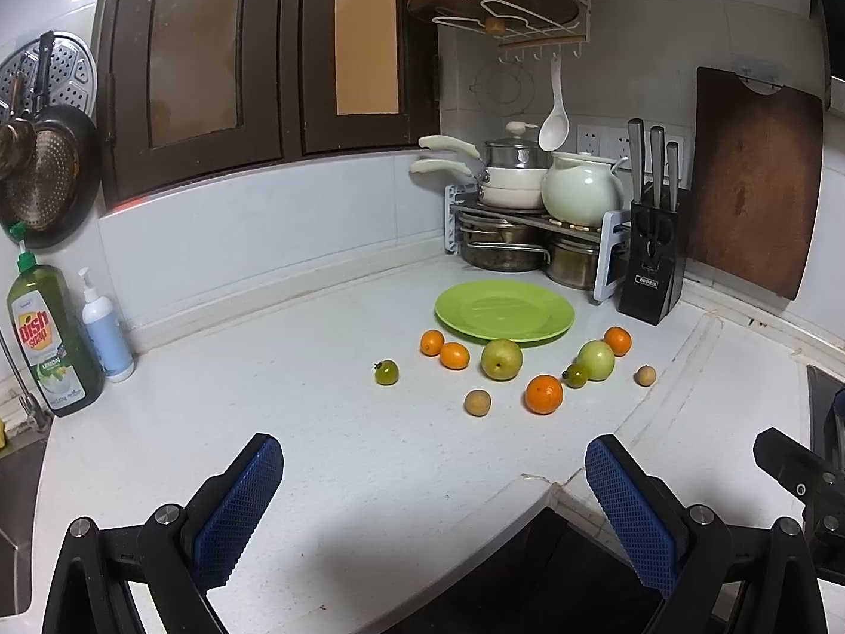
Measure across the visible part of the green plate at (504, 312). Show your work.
Real size ≈ 22.2 cm
Opposite edges: (434, 304), (575, 317)
Size in pixels = √((575 - 434)² + (317 - 304)²) = 142 px
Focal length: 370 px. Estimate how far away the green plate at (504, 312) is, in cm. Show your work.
Distance from the camera = focal length × real size / size in pixels = 370 × 22.2 / 142 = 57.8 cm
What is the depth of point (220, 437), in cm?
34.3
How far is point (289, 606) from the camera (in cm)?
19.3
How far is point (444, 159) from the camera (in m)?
0.781
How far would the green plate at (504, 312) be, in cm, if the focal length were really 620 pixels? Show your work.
Distance from the camera = focal length × real size / size in pixels = 620 × 22.2 / 142 = 96.9 cm
